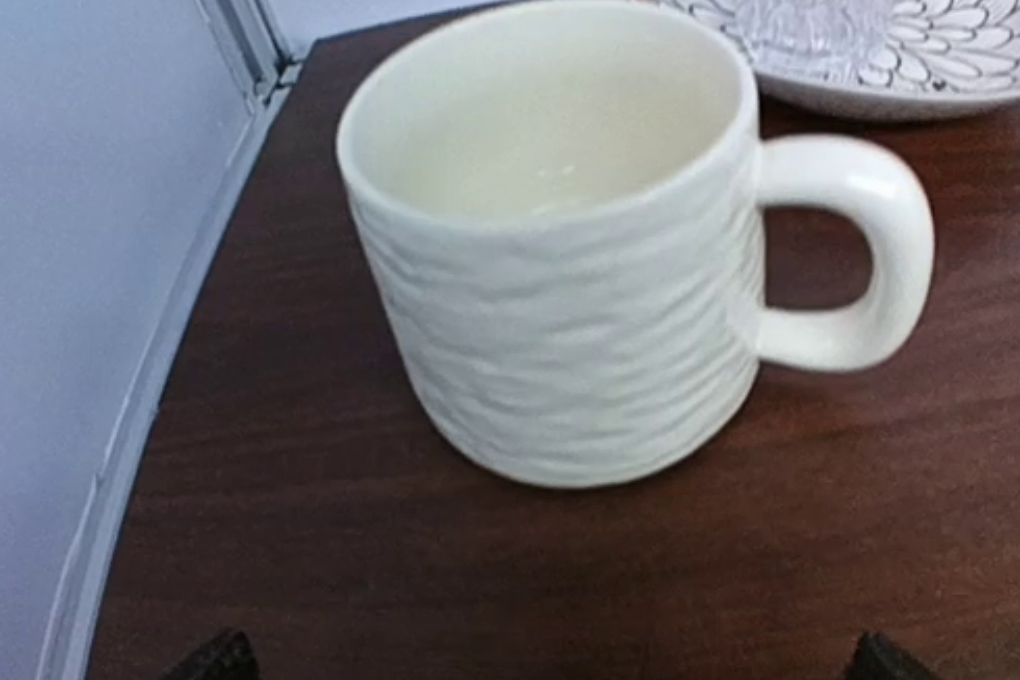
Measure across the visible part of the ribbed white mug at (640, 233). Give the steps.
Actual size ≈ 11.6 cm
Opposite edges: (526, 4), (730, 414)
Size in the image = √((730 - 526)² + (414 - 4)²) = 458 px
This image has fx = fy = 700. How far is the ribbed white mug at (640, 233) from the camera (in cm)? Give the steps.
Distance = focal length · actual size / size in the image = 700 · 11.6 / 458 = 17.7 cm
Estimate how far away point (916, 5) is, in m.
0.296
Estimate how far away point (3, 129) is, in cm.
20.7
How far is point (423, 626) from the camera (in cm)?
15.7
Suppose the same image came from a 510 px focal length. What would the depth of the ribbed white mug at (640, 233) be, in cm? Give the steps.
Distance = focal length · actual size / size in the image = 510 · 11.6 / 458 = 12.9 cm
